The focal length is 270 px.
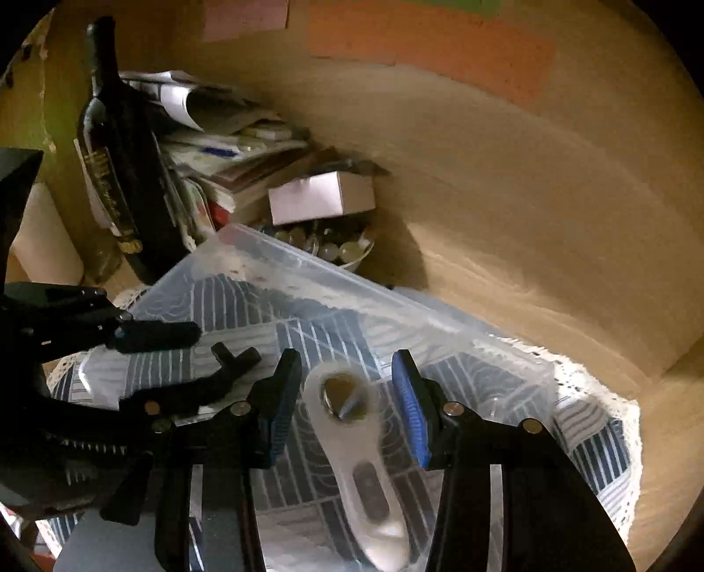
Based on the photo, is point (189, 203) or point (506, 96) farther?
point (189, 203)

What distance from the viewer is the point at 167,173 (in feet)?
0.611

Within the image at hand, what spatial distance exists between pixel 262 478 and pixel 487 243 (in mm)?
258

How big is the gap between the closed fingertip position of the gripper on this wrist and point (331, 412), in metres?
0.030

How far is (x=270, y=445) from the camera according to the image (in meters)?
0.065

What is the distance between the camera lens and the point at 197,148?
182mm

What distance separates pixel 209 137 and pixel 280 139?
6.6 cm

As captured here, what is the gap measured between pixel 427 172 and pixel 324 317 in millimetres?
153

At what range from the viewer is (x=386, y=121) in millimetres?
197

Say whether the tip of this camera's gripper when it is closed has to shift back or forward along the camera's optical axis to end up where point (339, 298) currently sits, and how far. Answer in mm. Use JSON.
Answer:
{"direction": "forward", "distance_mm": 85}

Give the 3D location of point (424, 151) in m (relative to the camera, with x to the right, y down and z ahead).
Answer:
(0.066, -0.118, 0.198)

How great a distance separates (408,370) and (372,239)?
0.157 meters

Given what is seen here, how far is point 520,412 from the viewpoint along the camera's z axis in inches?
7.01

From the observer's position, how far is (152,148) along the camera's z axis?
0.544ft

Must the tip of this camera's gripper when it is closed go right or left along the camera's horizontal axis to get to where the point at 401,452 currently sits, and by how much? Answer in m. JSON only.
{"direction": "right", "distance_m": 0.037}

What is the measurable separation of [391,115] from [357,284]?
14.8 centimetres

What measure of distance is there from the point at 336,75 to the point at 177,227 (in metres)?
0.217

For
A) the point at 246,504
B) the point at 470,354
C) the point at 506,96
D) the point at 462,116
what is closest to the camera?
the point at 246,504

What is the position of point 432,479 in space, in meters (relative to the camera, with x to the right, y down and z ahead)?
(0.060, 0.129, 0.148)

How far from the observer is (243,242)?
200 millimetres

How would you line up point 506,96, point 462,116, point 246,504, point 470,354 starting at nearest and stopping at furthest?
point 246,504 < point 506,96 < point 462,116 < point 470,354

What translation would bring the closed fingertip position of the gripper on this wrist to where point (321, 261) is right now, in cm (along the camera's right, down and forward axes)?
(-1.7, -5.6, 4.6)

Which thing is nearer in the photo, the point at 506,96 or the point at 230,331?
the point at 506,96

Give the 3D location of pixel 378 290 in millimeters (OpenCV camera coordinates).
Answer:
(20, -1, 164)

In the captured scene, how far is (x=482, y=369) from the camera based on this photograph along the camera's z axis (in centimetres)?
20.5

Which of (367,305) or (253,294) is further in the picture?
(253,294)

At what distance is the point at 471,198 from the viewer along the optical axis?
0.668 feet
